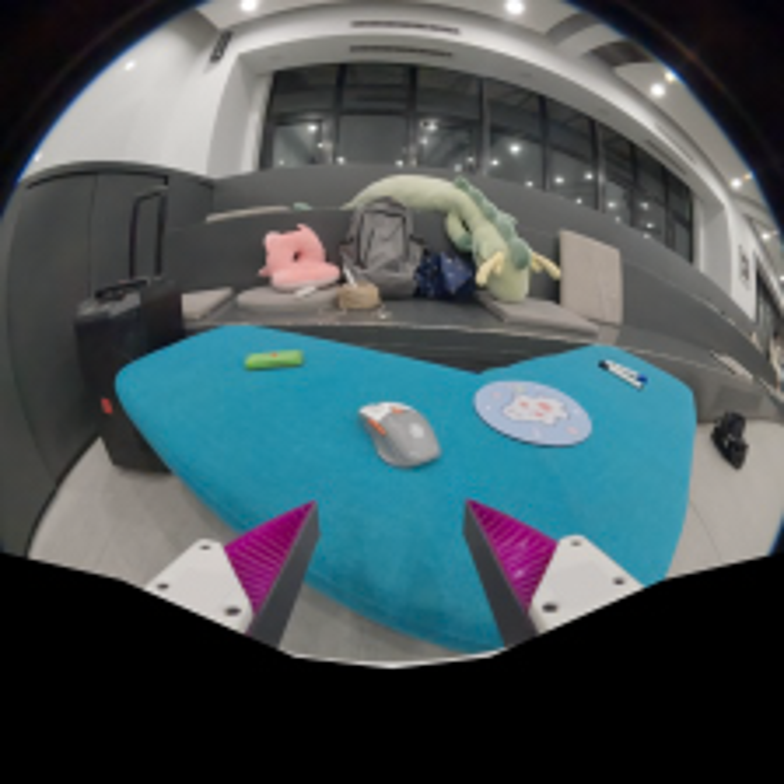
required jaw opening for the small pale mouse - 6 centimeters
